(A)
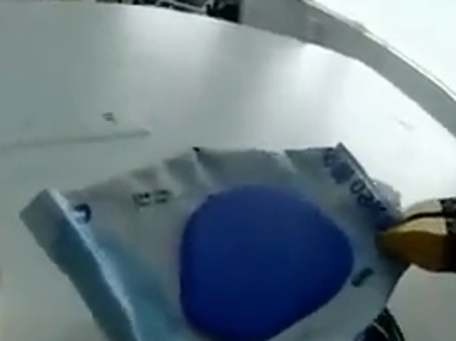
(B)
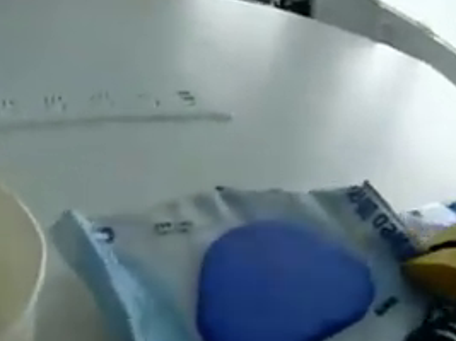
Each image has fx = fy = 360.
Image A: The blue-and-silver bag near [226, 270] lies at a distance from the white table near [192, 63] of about 21 inches.
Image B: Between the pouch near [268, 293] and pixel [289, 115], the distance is 10 inches.
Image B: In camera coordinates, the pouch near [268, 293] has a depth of 7 inches.
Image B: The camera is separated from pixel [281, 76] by 19 inches.
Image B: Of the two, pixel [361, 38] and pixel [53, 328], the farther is pixel [361, 38].
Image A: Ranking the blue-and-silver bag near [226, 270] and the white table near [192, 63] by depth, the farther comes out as the white table.
